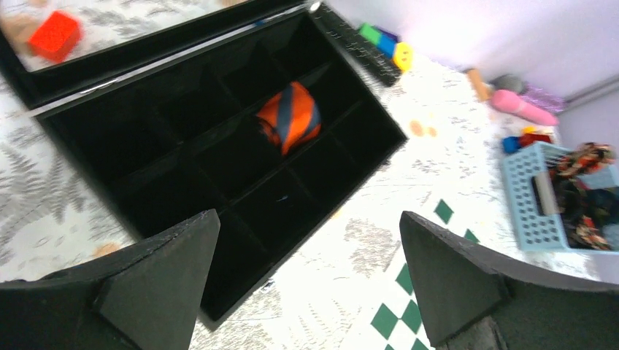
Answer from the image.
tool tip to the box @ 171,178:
10.5 inches
